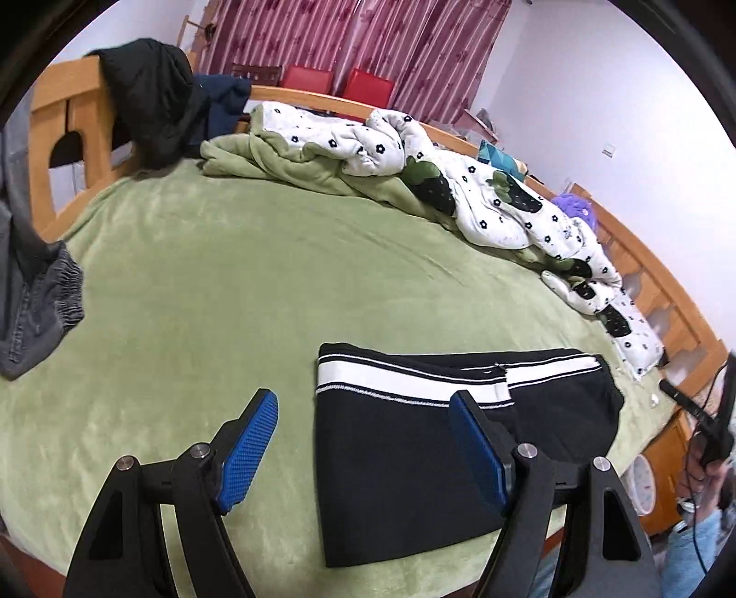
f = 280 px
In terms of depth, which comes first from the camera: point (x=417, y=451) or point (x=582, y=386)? Point (x=417, y=451).
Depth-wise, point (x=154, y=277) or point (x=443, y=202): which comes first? Point (x=154, y=277).
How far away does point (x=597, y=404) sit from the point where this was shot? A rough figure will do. 438 millimetres.
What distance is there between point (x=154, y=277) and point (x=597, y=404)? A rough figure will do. 875 millimetres.
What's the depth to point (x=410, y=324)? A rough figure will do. 455 millimetres.
